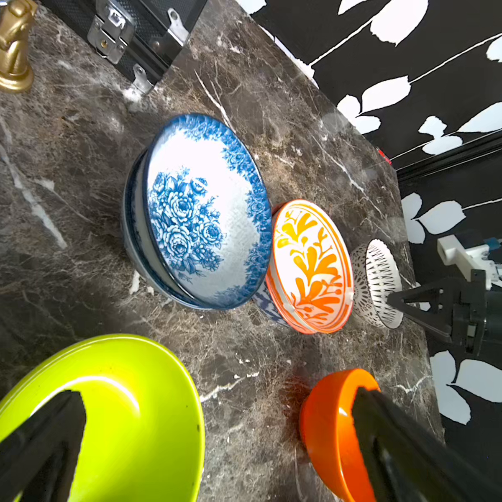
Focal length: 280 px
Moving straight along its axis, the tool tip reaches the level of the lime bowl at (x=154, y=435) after 1.8 in.
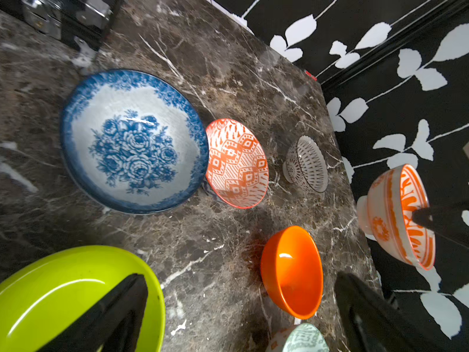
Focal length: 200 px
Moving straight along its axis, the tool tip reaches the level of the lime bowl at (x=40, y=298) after 1.1 in.
